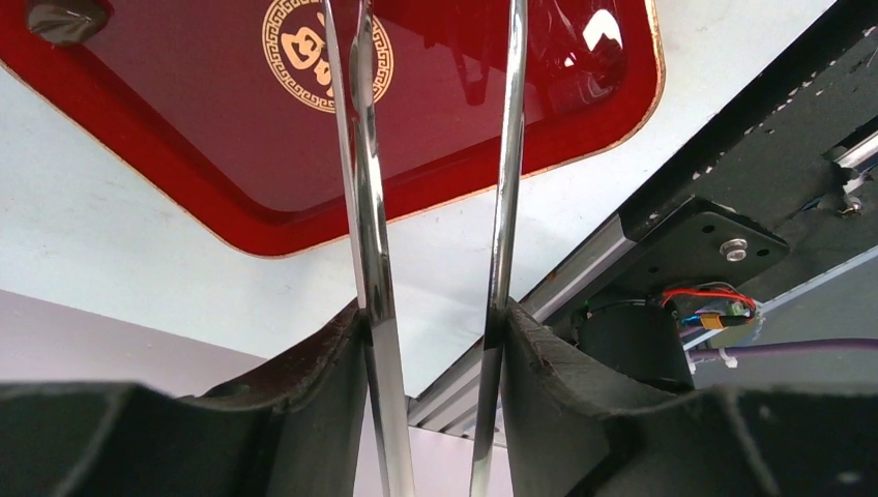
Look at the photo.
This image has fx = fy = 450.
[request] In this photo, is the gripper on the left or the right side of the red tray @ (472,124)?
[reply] Left.
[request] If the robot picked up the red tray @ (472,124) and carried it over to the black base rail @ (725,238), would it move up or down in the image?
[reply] Down.
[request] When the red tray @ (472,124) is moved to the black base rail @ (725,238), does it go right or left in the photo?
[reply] Right.
